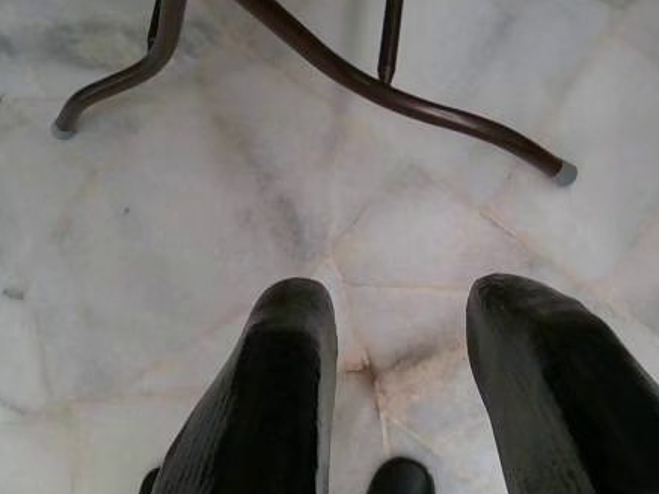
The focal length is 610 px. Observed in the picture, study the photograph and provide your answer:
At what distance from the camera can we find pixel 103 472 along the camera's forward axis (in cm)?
68.2

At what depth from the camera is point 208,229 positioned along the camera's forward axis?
0.740 m

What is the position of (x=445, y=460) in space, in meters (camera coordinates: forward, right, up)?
(0.630, 0.122, -0.225)

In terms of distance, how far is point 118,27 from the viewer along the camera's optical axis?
85.7 centimetres

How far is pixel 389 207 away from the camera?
70.8 cm

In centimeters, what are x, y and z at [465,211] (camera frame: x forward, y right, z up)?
(69.2, 15.4, 3.9)

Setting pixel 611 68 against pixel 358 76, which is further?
pixel 611 68

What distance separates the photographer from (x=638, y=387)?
64 mm

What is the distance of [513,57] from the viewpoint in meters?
0.729

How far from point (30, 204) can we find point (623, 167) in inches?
28.79

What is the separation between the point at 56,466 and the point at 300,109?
0.512 meters

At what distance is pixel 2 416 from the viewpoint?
2.385 feet

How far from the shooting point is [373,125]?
736 mm

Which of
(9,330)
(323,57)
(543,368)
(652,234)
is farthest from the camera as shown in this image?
(9,330)

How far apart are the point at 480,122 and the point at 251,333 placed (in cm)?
57.9

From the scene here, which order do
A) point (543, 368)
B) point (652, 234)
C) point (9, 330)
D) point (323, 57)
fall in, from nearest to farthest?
1. point (543, 368)
2. point (323, 57)
3. point (652, 234)
4. point (9, 330)

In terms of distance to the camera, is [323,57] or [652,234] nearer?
[323,57]

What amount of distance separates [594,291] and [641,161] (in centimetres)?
15.8

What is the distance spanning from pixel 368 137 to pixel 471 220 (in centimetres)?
15.8

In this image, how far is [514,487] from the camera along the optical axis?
0.266 feet

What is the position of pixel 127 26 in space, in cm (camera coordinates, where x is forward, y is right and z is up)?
(85.4, -28.0, 30.5)

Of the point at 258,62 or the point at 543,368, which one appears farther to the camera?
the point at 258,62

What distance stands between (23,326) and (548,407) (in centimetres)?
80.0
